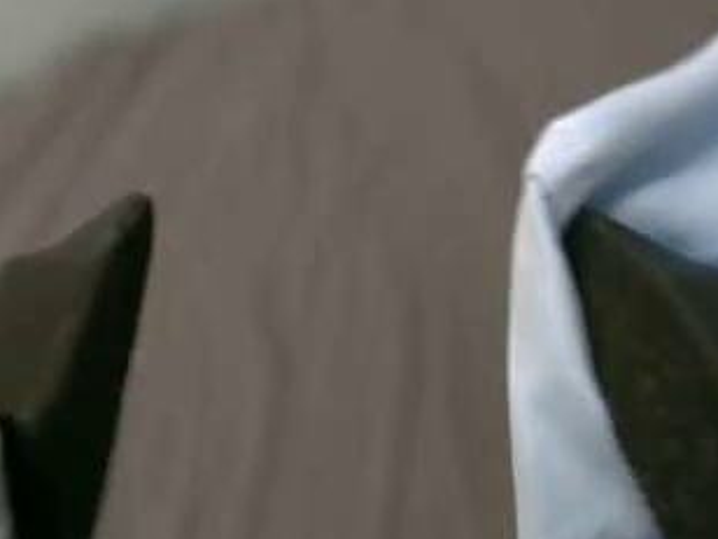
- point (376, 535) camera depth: 26.1 cm
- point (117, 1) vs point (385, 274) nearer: point (385, 274)
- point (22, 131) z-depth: 54.6 cm
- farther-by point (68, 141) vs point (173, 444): 19.3 cm
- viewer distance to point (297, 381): 31.2 cm
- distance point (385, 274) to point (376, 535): 9.6 cm
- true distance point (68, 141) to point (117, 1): 14.2 cm
